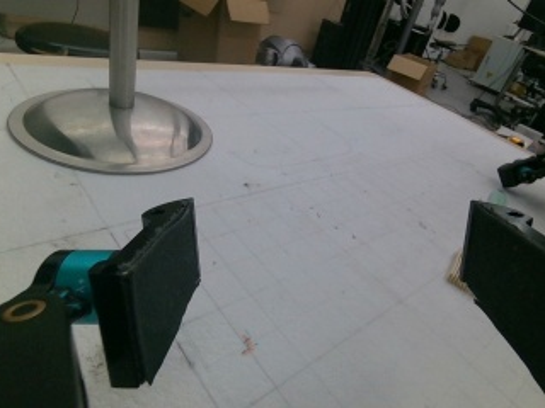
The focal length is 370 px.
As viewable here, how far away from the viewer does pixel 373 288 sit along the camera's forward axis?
0.224m

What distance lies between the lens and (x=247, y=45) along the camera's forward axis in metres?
2.280

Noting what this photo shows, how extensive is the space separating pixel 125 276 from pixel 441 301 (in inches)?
8.53

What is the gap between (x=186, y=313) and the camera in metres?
0.182

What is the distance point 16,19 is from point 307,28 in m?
2.087

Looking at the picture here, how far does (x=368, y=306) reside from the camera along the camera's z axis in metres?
0.211

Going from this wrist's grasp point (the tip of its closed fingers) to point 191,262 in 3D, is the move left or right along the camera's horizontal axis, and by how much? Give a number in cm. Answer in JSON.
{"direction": "left", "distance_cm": 3.6}

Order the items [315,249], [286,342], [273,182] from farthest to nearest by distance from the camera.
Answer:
[273,182], [315,249], [286,342]

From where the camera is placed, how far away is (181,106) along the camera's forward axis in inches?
14.68

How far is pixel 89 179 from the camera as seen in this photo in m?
0.250

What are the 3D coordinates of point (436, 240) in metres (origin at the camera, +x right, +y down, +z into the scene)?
(0.130, 0.029, 0.284)

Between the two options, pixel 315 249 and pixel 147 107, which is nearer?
pixel 315 249

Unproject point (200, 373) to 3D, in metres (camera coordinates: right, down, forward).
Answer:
(-0.031, 0.072, 0.159)

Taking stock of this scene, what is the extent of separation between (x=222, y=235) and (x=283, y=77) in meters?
0.381

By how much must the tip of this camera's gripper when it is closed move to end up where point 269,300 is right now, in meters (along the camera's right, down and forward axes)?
(-0.018, 0.044, 0.087)

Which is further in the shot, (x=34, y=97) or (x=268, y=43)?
(x=268, y=43)

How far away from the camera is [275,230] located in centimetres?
24.9

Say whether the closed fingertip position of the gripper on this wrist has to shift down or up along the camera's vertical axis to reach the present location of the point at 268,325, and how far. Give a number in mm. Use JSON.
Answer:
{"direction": "down", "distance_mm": 54}

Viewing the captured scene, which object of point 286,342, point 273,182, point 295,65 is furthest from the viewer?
point 295,65

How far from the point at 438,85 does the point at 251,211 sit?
4.207 meters

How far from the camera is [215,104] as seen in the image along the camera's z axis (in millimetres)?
402

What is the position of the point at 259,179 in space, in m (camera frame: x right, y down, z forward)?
(-0.010, -0.020, 0.297)

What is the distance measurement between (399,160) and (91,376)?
1.139 feet

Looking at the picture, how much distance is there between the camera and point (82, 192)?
0.778 feet

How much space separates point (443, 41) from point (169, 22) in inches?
116.33

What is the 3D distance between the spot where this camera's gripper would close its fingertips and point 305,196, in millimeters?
181

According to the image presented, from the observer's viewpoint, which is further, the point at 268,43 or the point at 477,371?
the point at 268,43
